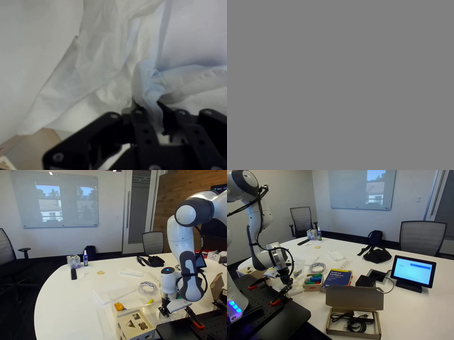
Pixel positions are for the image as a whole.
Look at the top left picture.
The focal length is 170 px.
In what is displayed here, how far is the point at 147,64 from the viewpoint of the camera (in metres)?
0.151

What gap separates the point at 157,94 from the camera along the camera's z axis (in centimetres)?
14.7

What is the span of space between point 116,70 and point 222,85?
9.4 centimetres

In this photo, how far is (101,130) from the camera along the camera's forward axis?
0.105 meters

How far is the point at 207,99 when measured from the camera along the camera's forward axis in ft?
0.524

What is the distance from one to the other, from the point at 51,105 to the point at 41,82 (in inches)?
1.64

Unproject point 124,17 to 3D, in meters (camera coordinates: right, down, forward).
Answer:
(0.010, -0.058, 0.151)

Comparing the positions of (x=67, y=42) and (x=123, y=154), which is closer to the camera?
(x=123, y=154)

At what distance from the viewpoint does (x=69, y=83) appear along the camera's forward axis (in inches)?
6.35

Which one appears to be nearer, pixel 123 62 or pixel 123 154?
pixel 123 154

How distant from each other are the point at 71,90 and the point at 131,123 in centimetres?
7.0

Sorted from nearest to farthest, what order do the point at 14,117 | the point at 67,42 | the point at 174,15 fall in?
the point at 174,15
the point at 67,42
the point at 14,117

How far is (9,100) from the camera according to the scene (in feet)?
0.674

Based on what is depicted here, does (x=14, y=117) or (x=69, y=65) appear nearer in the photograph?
(x=69, y=65)

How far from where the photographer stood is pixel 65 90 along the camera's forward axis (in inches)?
6.35

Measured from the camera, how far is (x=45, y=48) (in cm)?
17.6

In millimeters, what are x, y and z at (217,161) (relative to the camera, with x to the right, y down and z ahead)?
(44, 32, 74)

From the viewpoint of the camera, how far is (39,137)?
7.45 inches

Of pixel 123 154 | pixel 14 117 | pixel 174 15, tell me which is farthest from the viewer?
pixel 14 117

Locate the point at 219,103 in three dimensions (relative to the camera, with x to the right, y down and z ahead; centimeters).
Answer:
(9.7, 1.7, 16.1)

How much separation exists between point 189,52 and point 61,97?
124 millimetres

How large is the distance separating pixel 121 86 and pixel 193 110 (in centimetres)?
7.1

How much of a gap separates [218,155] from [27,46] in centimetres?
18.4
